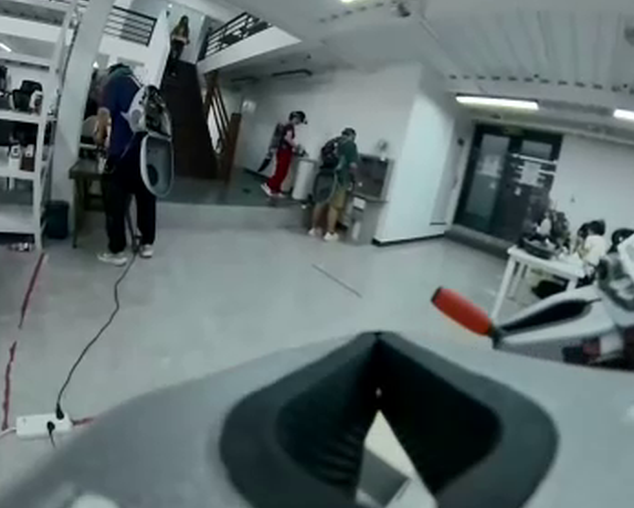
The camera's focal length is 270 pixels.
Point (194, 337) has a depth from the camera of 1646 millimeters.
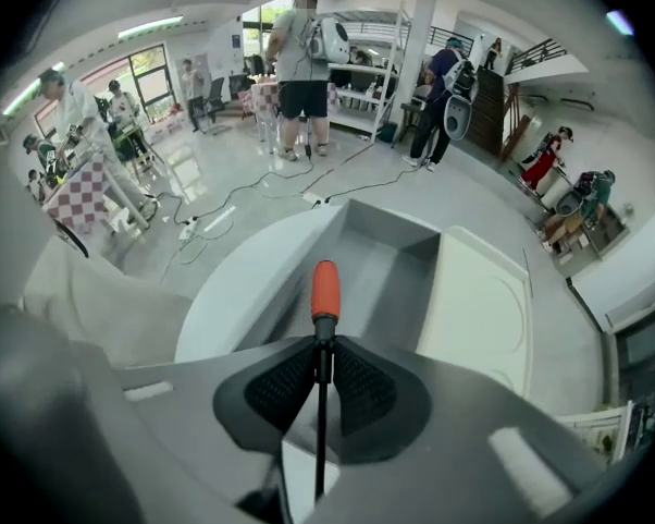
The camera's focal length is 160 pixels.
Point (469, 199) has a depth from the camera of 1605 millimeters.
